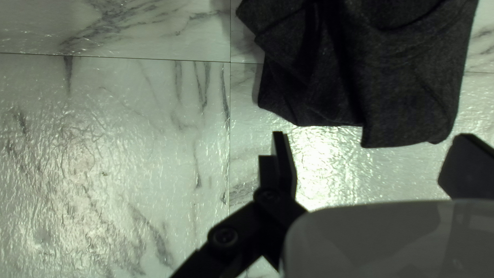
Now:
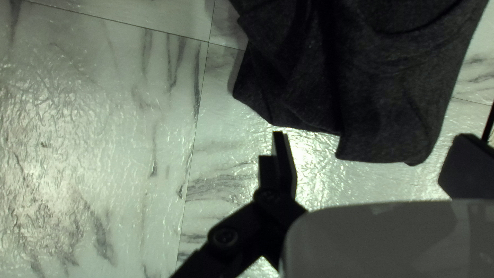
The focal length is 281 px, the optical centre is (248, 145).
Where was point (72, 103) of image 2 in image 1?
[123, 135]
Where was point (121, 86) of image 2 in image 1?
[161, 113]
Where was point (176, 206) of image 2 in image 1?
[221, 212]
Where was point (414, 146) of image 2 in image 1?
[434, 126]
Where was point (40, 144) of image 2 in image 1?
[101, 174]
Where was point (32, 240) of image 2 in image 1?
[105, 257]
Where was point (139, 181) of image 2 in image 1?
[187, 194]
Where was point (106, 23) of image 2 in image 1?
[142, 62]
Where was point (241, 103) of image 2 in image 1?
[267, 111]
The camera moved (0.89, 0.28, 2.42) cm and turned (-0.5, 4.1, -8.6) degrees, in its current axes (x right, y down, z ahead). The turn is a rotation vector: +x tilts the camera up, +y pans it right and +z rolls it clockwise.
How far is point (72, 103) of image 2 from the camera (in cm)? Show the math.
Match in image 1: (123, 135)
Lens distortion: small
Corrected for the turn = (123, 135) rotated by (0.5, -4.1, 8.6) degrees = (101, 111)
Parallax in x = 101 − 72 = 29 px
Pixels from centre = 101 − 248 = -147 px
Depth = (focal length × move right − pixels from centre × move ahead) ÷ parallax = (281 × 0.89 − (-147) × 2.42) ÷ 29 = (250.09 − (-355.74)) ÷ 29 = 605.83 ÷ 29 = 20.9 cm
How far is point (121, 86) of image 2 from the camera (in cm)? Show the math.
Match in image 1: (161, 113)
Lens distortion: small
Corrected for the turn = (161, 113) rotated by (0.5, -4.1, 8.6) degrees = (145, 95)
Parallax in x = 145 − 121 = 24 px
Pixels from centre = 145 − 248 = -103 px
Depth = (focal length × move right − pixels from centre × move ahead) ÷ parallax = (281 × 0.89 − (-103) × 2.42) ÷ 24 = (250.09 − (-249.26)) ÷ 24 = 499.35 ÷ 24 = 20.8 cm
